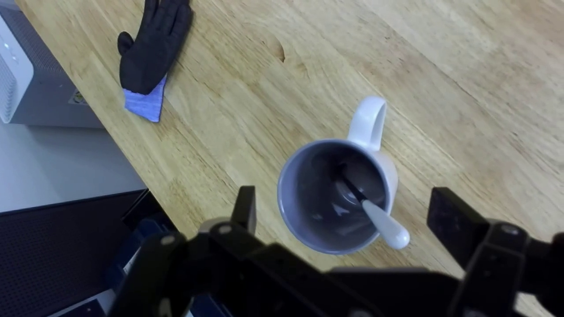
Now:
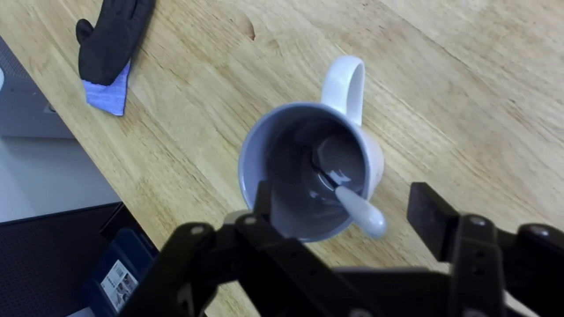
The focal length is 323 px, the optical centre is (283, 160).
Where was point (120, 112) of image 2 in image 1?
[156, 119]
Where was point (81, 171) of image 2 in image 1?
[101, 160]
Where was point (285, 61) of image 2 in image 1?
[311, 84]
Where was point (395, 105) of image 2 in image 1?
[410, 130]
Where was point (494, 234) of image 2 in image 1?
on the gripper
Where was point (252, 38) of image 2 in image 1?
[282, 60]
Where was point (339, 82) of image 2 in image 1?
[365, 120]
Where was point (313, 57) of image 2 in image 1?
[338, 82]
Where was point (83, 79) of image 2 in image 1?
[123, 88]
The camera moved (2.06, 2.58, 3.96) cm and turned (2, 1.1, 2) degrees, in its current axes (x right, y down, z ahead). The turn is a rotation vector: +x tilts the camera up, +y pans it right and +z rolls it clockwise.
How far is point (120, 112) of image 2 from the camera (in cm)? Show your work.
Same point in image 1: (156, 119)
Lens distortion: small
Corrected for the turn = (156, 119) rotated by (-2, -1.1, -2) degrees = (148, 135)
Disparity in x = 148 - 120 = 28 px
Pixels from centre = 148 - 283 = -135 px
Depth = (focal length * move right - pixels from centre * move ahead) / disparity = (323 * 2.06 - (-135) * 3.96) / 28 = (665.38 - (-534.6)) / 28 = 1199.98 / 28 = 42.9 cm
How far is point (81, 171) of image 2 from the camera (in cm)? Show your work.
Same point in image 1: (101, 160)
Lens distortion: small
Corrected for the turn = (101, 160) rotated by (-2, -1.1, -2) degrees = (93, 178)
Disparity in x = 93 - 81 = 12 px
Pixels from centre = 93 - 283 = -190 px
Depth = (focal length * move right - pixels from centre * move ahead) / disparity = (323 * 2.06 - (-190) * 3.96) / 12 = (665.38 - (-752.4)) / 12 = 1417.78 / 12 = 118.1 cm
